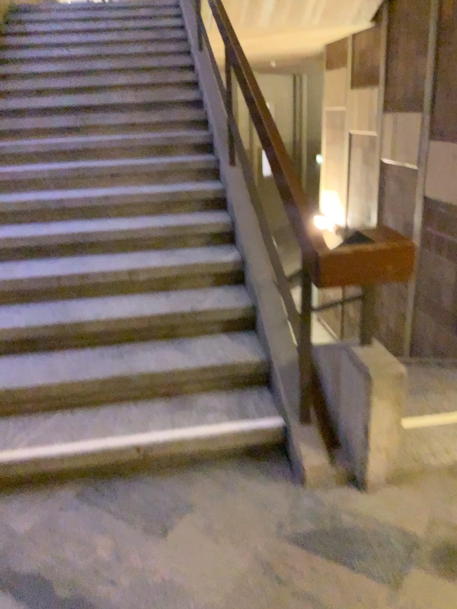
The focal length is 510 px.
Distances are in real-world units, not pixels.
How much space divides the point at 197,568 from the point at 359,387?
2.70 ft

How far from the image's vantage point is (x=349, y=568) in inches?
63.5

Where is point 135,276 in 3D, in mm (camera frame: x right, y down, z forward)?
(-506, -121, 2809)

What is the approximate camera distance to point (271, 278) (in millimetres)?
2418

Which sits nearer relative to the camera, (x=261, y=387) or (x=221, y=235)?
(x=261, y=387)

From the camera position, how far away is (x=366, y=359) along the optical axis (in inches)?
72.6

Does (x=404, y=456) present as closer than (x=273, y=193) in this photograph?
Yes

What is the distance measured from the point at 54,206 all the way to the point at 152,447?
1.87 m

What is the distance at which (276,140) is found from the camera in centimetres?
213

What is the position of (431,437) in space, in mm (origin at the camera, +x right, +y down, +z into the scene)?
(877, 604, 2199)

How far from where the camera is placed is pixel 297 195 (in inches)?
75.0

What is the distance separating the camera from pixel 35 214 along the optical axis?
326cm

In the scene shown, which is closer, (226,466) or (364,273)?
(364,273)

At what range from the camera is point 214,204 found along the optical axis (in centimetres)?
333

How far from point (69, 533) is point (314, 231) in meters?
1.37

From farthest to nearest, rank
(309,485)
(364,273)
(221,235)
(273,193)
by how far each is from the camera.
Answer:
(221,235) → (273,193) → (309,485) → (364,273)

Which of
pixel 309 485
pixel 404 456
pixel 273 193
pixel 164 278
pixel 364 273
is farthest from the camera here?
pixel 164 278

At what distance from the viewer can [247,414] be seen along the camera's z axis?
2229 millimetres

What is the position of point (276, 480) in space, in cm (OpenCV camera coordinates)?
(19, 73, 203)

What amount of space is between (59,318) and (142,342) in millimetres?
433

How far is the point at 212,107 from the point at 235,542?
10.5 ft

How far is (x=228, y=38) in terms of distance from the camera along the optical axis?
2.75 meters

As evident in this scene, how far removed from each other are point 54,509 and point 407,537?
127 centimetres
